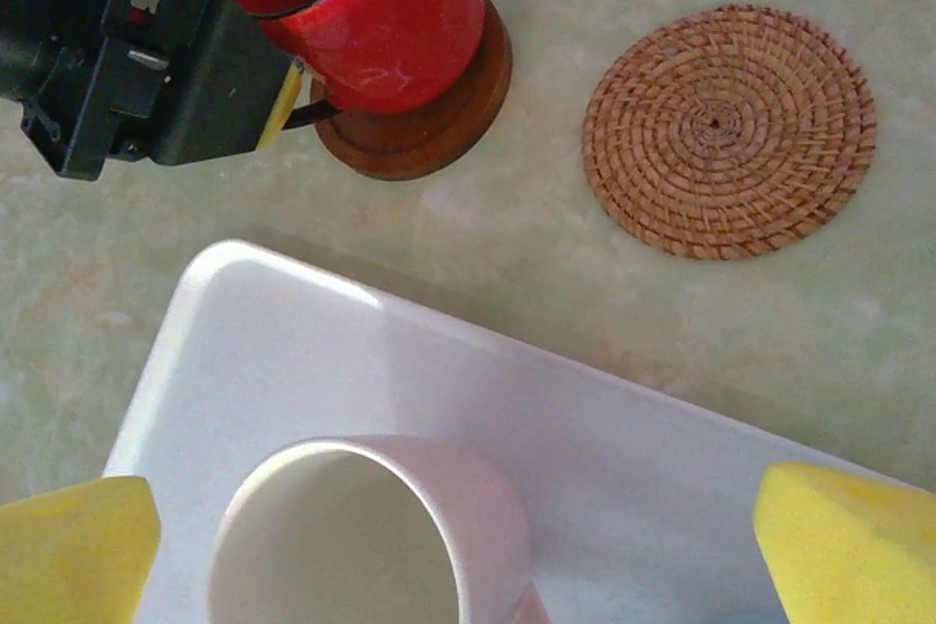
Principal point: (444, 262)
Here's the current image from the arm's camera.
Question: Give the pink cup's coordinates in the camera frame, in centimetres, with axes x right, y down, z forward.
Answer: [-3.0, 10.4, 22.3]

